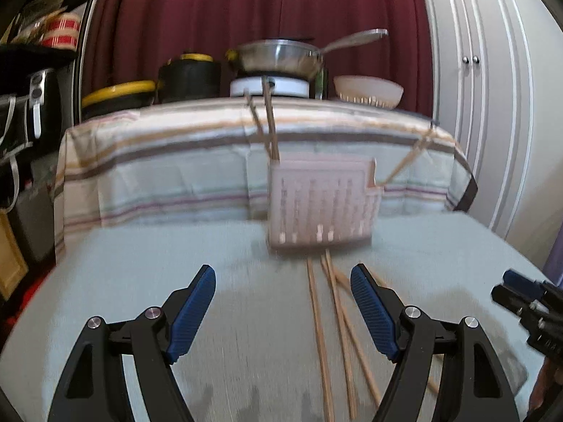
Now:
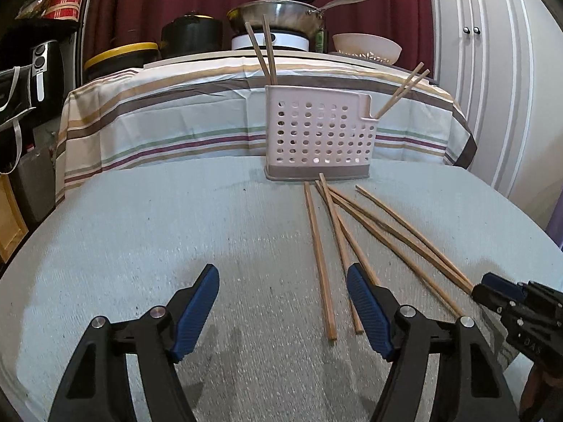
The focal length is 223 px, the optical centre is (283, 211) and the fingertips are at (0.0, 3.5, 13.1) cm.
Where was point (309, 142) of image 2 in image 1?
[313, 218]
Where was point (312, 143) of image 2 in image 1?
[316, 220]
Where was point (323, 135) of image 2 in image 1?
[327, 211]
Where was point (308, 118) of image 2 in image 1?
[311, 195]
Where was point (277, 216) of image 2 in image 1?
[279, 302]
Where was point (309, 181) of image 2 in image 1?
[312, 257]
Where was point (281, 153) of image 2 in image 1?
[284, 231]
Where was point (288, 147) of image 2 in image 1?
[290, 224]
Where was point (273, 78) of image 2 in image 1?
[275, 151]
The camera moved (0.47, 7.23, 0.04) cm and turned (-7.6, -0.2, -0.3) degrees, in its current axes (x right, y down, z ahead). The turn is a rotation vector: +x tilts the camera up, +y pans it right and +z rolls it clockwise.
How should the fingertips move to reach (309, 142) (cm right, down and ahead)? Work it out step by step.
Same point in image 1: (313, 218)
Lens distortion: too large to triangulate
Depth by eye ≈ 32.0 cm
Right of the camera ≈ 3.9 cm
Down from the camera ≈ -10.5 cm
Offset = (right, down, depth) − fingertips = (3.9, -10.5, 32.0) − (0.0, 3.5, 13.1) = (3.9, -14.0, 18.9) cm
Between the fingers? no
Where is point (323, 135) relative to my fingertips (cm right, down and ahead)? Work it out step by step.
Same point in image 1: (327, 211)
Lens distortion: too large to triangulate
Depth by eye ≈ 31.6 cm
Right of the camera ≈ 5.9 cm
Down from the camera ≈ -11.4 cm
Offset = (right, down, depth) − fingertips = (5.9, -11.4, 31.6) − (0.0, 3.5, 13.1) = (5.9, -14.9, 18.5) cm
Between the fingers? no
